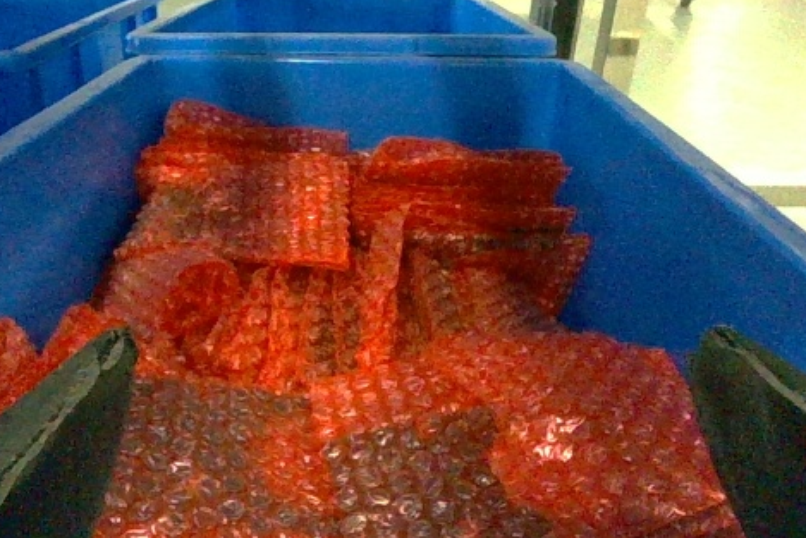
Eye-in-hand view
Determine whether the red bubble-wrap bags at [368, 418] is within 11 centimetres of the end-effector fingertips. no
